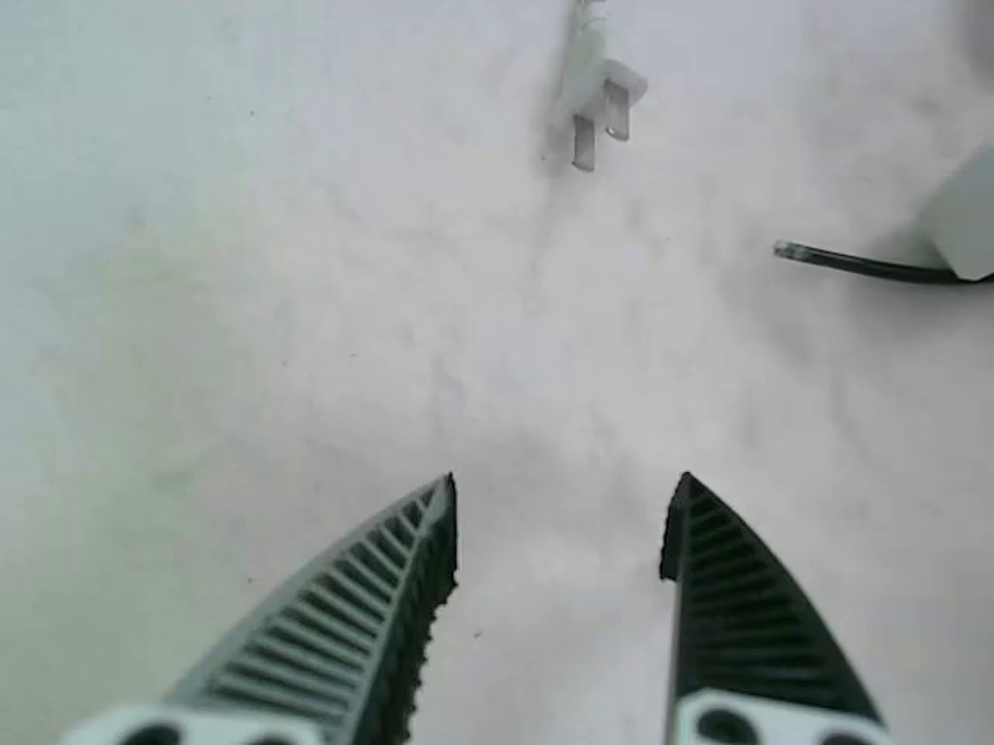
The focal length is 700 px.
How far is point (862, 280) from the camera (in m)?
0.153
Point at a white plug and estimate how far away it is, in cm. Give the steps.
Position in the image: (601, 89)
Opposite edges: (564, 78), (641, 95)
Size in pixels = sqrt((641 - 564)^2 + (95 - 78)^2) = 79 px
True size ≈ 1.9 cm
Depth = focal length * true size / size in pixels = 700 * 1.9 / 79 = 16.8 cm
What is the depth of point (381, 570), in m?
0.100
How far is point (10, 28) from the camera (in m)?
0.208
